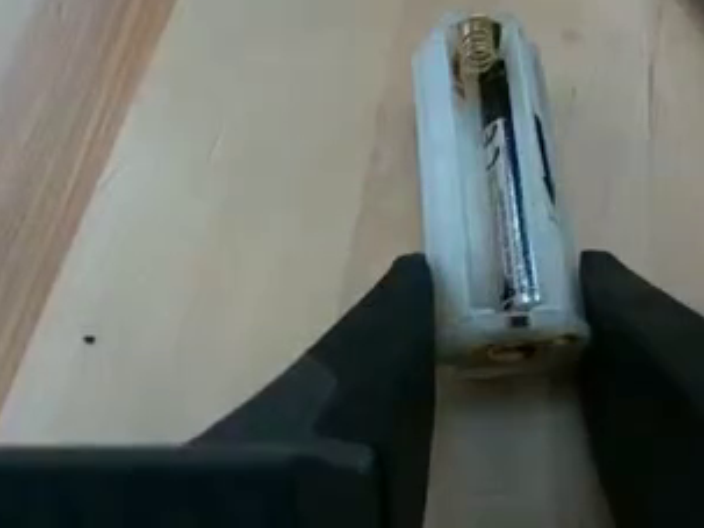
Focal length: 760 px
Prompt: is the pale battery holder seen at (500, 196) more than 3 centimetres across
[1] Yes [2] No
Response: 2

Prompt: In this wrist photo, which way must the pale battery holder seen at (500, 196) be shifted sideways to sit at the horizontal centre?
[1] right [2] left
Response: 2

